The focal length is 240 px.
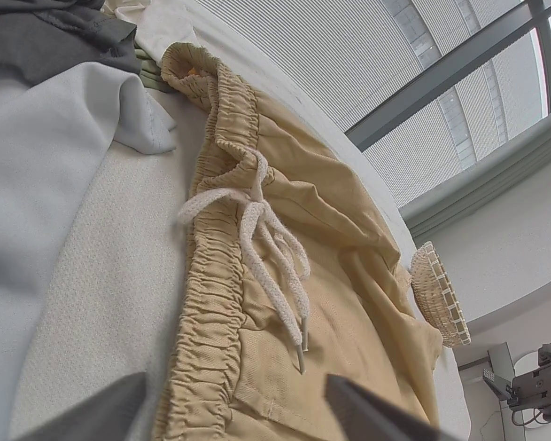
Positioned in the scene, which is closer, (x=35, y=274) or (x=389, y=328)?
(x=35, y=274)

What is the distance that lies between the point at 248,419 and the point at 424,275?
0.543m

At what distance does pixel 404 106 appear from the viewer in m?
1.263

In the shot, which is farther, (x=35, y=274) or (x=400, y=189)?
(x=400, y=189)

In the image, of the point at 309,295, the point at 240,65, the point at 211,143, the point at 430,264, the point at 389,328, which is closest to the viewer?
the point at 211,143

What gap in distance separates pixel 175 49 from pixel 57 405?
0.837ft

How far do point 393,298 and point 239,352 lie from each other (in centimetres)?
23.1

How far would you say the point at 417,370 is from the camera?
0.784 ft

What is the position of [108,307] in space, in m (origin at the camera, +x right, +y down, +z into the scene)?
(-0.064, 0.033, 0.076)

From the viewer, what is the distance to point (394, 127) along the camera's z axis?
1344 mm

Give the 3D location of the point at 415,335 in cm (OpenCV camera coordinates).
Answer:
(16.2, 12.2, 24.0)

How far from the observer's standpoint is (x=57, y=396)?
4.5 centimetres

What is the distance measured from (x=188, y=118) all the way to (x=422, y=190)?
194.9 cm

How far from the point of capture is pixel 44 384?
44mm

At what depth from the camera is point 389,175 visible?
1.612 metres

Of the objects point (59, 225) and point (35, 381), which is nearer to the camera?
point (35, 381)

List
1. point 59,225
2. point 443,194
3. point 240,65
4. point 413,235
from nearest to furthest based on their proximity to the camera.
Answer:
point 59,225 < point 240,65 < point 443,194 < point 413,235

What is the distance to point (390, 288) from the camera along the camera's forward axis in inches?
10.26

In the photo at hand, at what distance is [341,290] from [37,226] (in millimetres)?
225

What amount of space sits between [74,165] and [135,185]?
0.116 ft

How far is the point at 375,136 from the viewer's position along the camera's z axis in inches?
54.16

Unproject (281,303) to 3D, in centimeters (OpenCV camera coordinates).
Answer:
(0.4, 4.2, 11.9)

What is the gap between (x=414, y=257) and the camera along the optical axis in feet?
1.866
